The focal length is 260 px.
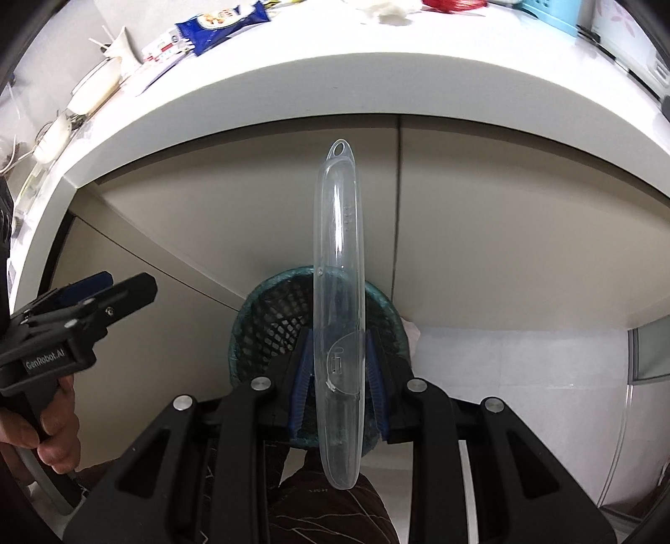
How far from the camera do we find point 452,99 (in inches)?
3.85

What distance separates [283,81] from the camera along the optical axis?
4.06 inches

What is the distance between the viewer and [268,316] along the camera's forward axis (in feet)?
1.43

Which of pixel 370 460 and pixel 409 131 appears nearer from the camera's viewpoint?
pixel 409 131

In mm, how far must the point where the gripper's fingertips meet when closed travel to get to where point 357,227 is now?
62

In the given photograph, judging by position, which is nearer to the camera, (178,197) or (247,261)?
(178,197)

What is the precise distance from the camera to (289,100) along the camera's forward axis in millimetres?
115

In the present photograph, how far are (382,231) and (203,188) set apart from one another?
197 millimetres

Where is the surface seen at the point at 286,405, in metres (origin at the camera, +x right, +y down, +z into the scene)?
(-0.017, 0.041, 0.071)

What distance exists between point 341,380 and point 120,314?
123 millimetres

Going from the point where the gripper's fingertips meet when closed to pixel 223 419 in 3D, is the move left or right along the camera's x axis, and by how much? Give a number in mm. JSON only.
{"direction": "left", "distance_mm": 34}

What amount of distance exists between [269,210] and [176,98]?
163 millimetres

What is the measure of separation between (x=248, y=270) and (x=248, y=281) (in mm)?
89

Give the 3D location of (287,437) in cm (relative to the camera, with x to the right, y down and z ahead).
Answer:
(-1.6, 4.8, 6.4)

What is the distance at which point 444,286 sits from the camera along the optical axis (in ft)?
1.29

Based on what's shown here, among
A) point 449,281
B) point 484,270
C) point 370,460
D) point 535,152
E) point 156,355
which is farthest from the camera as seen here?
point 370,460

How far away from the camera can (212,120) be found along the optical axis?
0.418 ft

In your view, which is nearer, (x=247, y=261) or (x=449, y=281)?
(x=449, y=281)

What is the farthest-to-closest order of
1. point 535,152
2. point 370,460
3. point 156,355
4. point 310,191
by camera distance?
1. point 370,460
2. point 156,355
3. point 310,191
4. point 535,152

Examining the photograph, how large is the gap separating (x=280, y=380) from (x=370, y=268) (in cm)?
29.8

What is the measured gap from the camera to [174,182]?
22.3cm

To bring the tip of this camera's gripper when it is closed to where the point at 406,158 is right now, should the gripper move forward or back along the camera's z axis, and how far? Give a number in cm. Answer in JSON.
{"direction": "forward", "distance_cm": 3.9}

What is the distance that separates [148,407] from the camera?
36.8 centimetres

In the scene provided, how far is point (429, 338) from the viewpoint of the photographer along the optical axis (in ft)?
2.62

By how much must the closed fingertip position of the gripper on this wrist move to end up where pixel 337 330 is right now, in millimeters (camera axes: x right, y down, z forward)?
(-3, -7, -1)

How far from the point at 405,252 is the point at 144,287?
0.899ft

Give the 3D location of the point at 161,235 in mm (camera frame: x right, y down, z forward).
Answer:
(-310, -65, 363)
